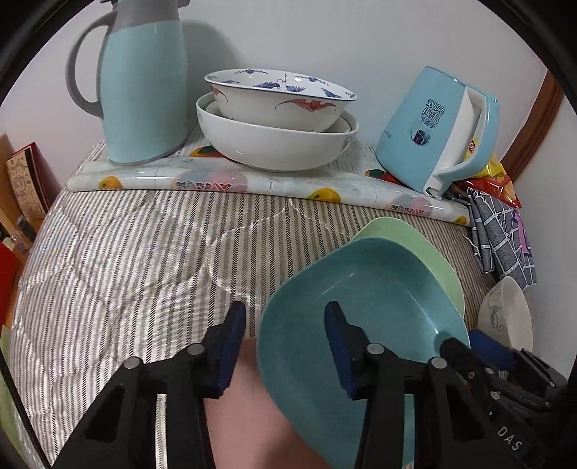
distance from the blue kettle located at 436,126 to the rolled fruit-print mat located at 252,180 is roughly 10.2in
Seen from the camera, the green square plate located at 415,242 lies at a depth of 8.2in.
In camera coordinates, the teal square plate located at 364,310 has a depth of 5.7in.
